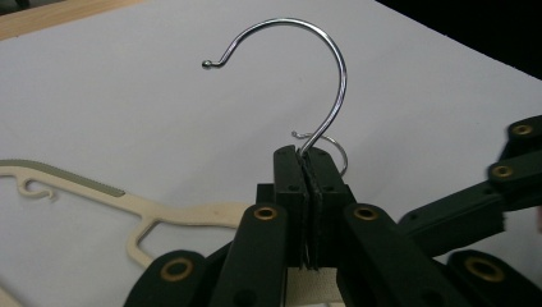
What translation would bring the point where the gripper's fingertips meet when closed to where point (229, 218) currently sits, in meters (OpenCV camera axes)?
(-0.037, 0.035, 0.066)

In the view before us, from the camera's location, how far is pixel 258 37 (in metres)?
0.31

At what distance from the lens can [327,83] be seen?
0.894ft

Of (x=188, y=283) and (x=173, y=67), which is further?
(x=173, y=67)

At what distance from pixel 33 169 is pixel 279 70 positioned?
215mm

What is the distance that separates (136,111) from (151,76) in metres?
0.05

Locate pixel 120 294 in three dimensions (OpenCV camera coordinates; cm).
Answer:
(-8.2, 7.8, 15.1)

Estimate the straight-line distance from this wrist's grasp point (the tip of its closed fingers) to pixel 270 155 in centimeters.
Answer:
10.4

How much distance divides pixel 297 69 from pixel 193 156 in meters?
0.14

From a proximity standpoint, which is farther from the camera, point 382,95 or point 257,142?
point 382,95

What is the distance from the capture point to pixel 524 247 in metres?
0.19

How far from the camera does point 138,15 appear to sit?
31.6 cm

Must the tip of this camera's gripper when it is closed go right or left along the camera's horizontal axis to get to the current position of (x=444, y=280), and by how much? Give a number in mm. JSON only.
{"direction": "right", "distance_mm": 21}

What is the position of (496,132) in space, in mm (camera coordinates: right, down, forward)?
(207, -19, 251)

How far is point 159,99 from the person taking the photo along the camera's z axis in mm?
242

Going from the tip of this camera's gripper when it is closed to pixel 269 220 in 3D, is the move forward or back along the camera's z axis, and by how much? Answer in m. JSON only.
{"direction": "back", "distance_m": 0.043}

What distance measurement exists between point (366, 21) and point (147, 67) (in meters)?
0.27

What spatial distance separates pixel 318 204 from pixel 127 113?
20.6 centimetres

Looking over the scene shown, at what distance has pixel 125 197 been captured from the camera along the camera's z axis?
182 millimetres

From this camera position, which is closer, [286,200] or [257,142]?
[286,200]

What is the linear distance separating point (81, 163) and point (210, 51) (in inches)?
6.36

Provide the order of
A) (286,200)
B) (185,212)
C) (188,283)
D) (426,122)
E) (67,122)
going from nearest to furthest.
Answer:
(188,283), (286,200), (185,212), (67,122), (426,122)

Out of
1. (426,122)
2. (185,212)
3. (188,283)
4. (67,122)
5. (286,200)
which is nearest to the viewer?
(188,283)

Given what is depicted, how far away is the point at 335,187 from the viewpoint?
0.264 ft

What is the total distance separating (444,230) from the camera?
86 mm

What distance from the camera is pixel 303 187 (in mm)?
83

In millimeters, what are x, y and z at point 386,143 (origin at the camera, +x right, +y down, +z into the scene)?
(98, -8, 233)
